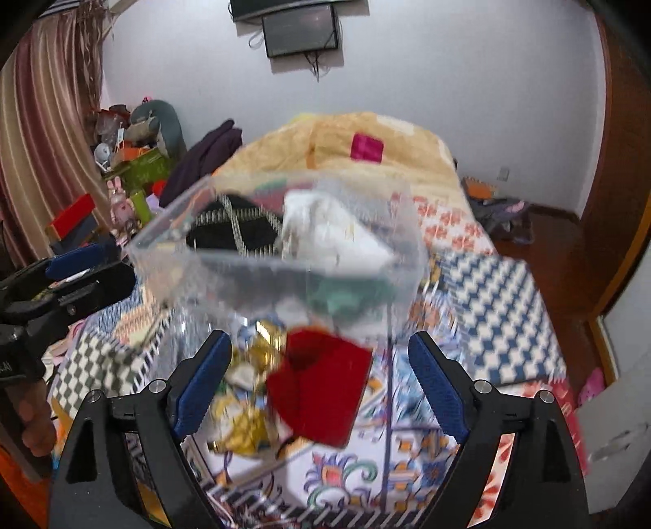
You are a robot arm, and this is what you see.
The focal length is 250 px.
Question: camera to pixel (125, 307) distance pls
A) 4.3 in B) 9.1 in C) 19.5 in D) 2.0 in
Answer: B

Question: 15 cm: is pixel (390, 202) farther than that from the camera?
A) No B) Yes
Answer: B

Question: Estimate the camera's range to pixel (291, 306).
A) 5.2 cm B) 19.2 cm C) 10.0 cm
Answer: B

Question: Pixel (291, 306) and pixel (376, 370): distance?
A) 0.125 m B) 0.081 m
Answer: B

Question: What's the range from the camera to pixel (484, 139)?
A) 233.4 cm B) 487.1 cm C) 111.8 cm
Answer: C

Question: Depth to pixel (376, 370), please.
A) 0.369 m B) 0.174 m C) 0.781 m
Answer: B

